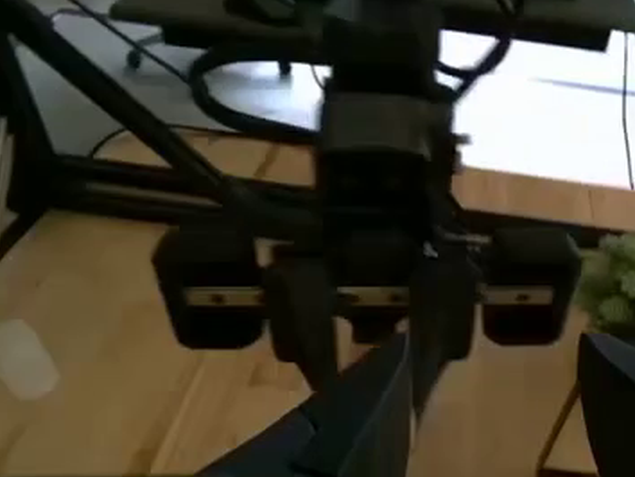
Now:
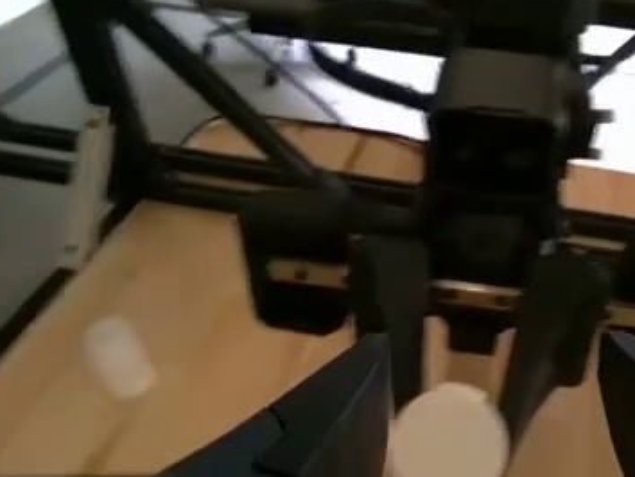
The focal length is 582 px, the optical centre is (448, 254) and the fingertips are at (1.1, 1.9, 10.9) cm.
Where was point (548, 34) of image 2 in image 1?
[409, 69]
